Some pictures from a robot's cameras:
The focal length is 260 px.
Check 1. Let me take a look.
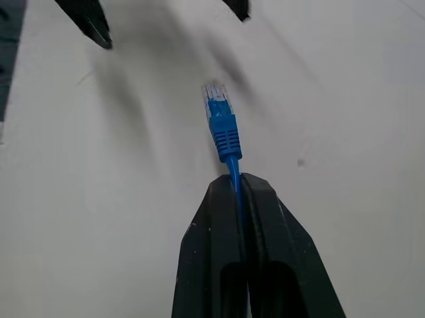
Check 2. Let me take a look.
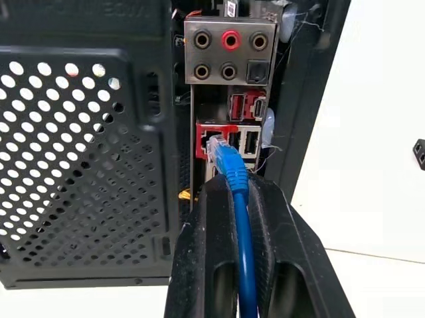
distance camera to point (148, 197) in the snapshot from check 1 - 5.5 inches
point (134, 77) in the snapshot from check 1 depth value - 7.4 inches
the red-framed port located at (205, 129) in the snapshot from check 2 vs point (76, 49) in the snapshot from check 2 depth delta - 1.0 inches
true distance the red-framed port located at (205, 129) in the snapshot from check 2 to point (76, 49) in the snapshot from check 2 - 2.6 inches
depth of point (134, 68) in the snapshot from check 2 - 4.5 inches
